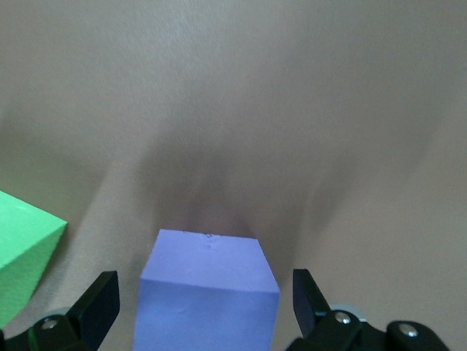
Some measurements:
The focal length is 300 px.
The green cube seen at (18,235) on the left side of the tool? yes
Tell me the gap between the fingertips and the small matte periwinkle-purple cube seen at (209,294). Something like 1.6 in.
